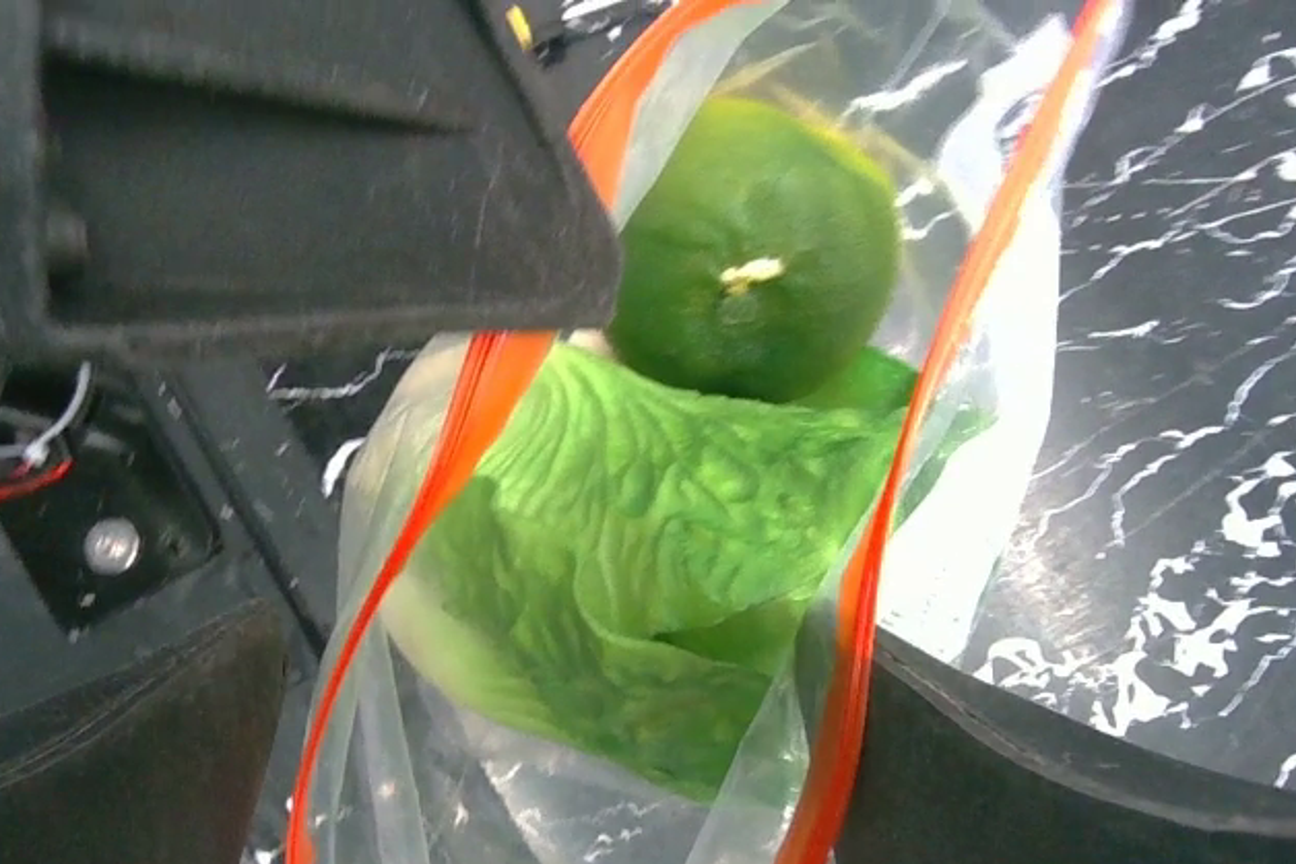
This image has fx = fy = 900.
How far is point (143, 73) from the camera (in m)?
0.072
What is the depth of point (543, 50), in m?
0.364
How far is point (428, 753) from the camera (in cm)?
34.9
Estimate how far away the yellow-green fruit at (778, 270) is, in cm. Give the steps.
Physical size ≈ 6.1 cm
Endpoints: (636, 209), (882, 315)
Size in the image = √((882 − 636)² + (315 − 209)²) = 268 px
Distance from the camera = focal length × physical size / size in the image = 900 × 6.1 / 268 = 20.5 cm
